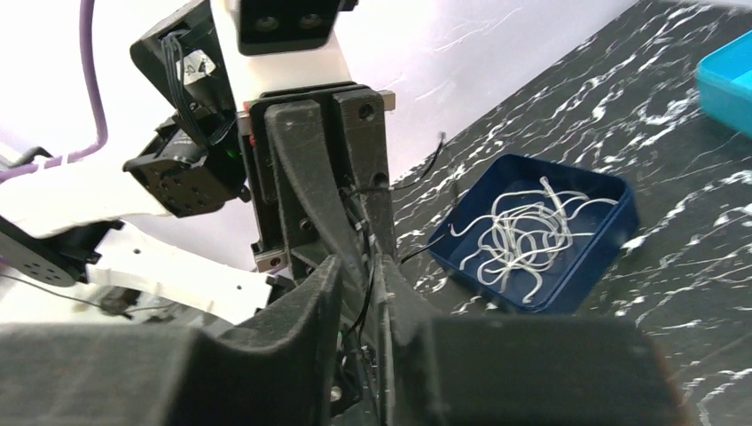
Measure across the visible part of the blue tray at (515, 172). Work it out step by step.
True size: about 19.8 cm
Opposite edges: (476, 183), (600, 276)
Apparent size = sqrt((600 - 476)^2 + (276 - 183)^2) = 155 px
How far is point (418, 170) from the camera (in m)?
0.733
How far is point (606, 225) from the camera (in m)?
0.393
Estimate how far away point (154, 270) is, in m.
0.429
